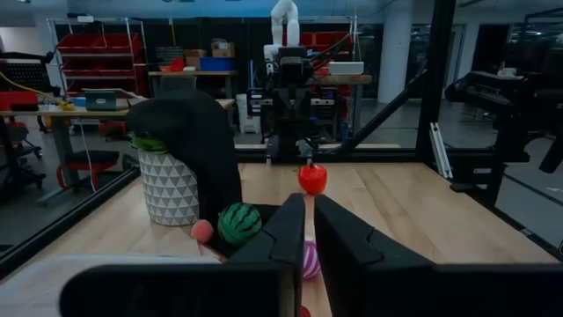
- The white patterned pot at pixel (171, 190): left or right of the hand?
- The white patterned pot at pixel (171, 190)? left.
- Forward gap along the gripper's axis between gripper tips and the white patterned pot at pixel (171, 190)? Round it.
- 31 cm.
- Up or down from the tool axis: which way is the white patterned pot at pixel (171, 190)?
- It's down.
